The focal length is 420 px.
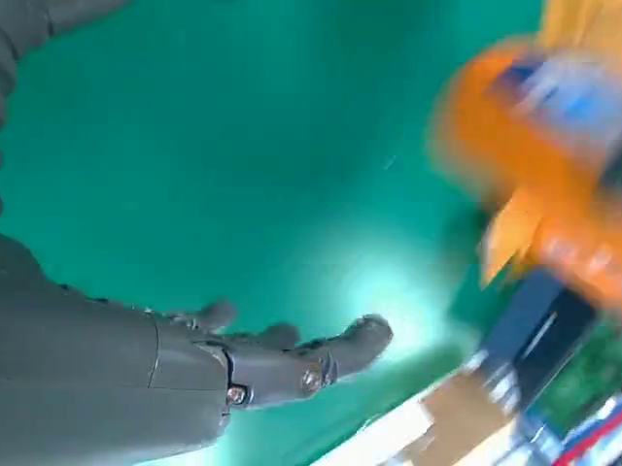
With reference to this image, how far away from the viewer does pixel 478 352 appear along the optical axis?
80.7 cm

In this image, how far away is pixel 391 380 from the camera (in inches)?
27.07

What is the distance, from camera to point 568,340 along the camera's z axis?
649 mm

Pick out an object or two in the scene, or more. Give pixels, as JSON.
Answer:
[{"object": "blurred bottle", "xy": [574, 175]}]

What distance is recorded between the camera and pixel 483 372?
0.81 metres
